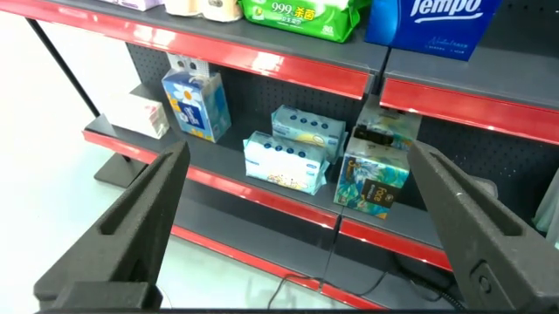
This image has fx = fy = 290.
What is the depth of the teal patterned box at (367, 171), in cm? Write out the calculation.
Actual span ~ 12.7 cm
Opposite edges: (343, 163), (403, 183)
Span in the image = sqrt((403 - 343)**2 + (183 - 163)**2) = 63 px
Depth = focal length * actual span / span in the image = 290 * 12.7 / 63 = 58.5 cm
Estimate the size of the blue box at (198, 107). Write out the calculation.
Actual span ~ 18.9 cm
Opposite edges: (190, 74), (206, 139)
Span in the image = sqrt((206 - 190)**2 + (139 - 74)**2) = 67 px
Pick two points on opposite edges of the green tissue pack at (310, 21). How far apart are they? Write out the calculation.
Actual span ~ 18.1 cm
Opposite edges: (251, 21), (358, 21)
Span in the image = 358 - 251 = 107 px
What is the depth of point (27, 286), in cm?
108.6
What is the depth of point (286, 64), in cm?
44.0
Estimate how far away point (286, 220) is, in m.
1.083
